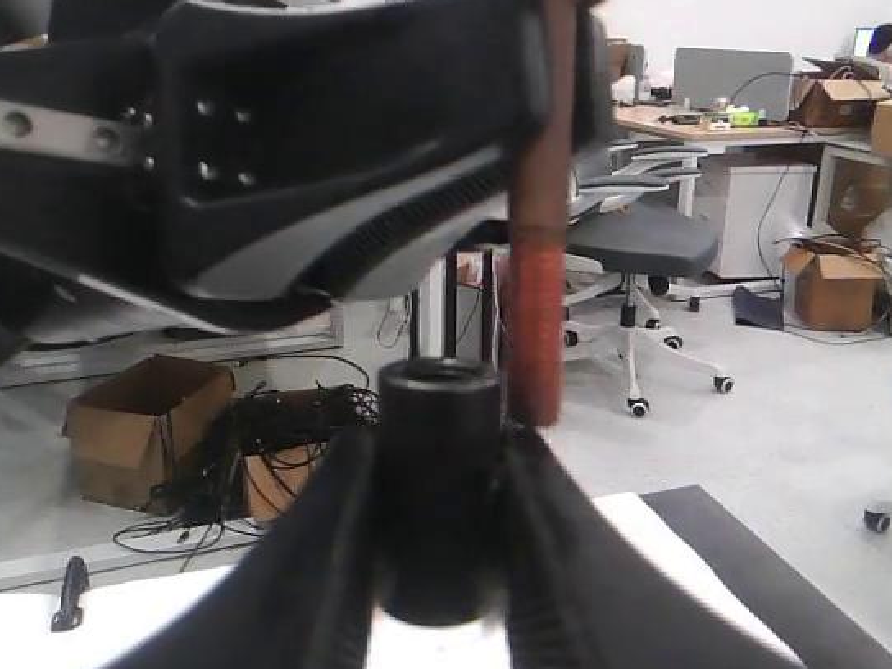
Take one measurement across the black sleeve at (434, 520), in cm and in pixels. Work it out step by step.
True size ≈ 3.4 cm
Edge pixels: (431, 627), (441, 358)
Apparent size = √((441 - 431)² + (627 - 358)²) = 269 px
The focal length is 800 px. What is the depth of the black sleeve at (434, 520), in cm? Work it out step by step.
Distance = focal length × true size / apparent size = 800 × 3.4 / 269 = 10.1 cm
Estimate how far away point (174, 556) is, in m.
1.835
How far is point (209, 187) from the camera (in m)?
0.145
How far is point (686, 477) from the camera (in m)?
2.177
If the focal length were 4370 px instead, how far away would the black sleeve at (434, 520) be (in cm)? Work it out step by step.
Distance = focal length × true size / apparent size = 4370 × 3.4 / 269 = 55.2 cm
